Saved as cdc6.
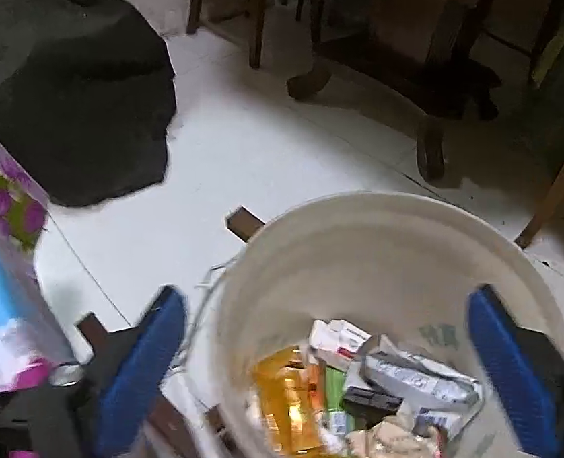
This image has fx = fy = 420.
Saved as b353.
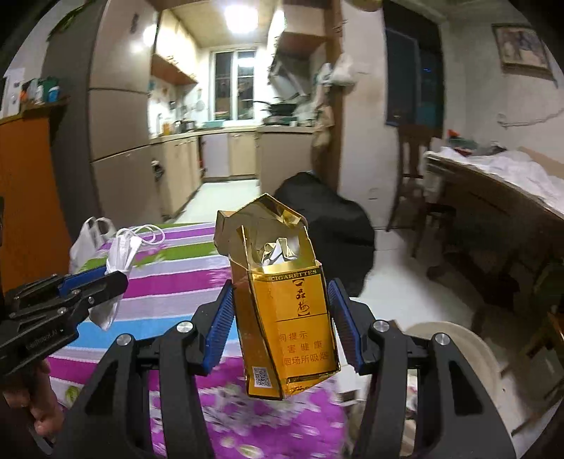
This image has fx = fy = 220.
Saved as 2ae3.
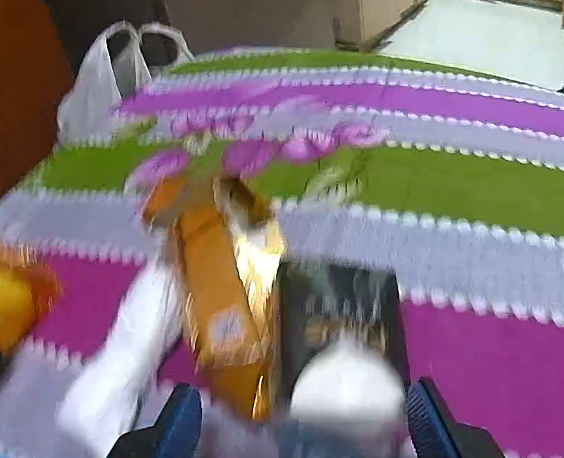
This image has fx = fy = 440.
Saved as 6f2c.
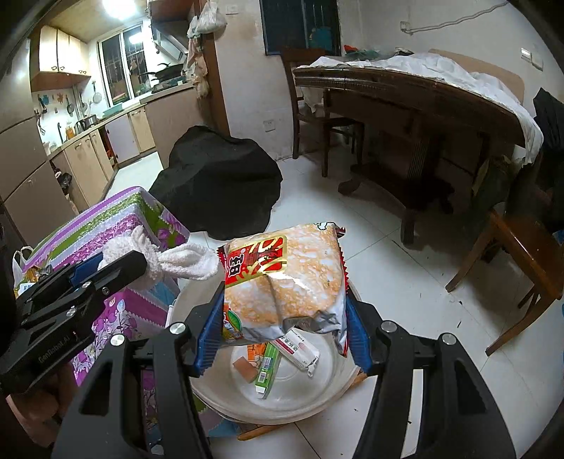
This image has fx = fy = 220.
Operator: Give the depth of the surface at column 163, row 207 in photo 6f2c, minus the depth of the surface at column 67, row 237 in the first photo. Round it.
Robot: -28 centimetres
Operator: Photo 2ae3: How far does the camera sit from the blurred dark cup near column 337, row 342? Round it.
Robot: 12 centimetres
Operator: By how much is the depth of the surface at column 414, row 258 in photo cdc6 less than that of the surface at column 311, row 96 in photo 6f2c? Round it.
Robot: 56 centimetres
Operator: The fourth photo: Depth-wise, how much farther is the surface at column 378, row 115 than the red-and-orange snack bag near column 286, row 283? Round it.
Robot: 53 centimetres
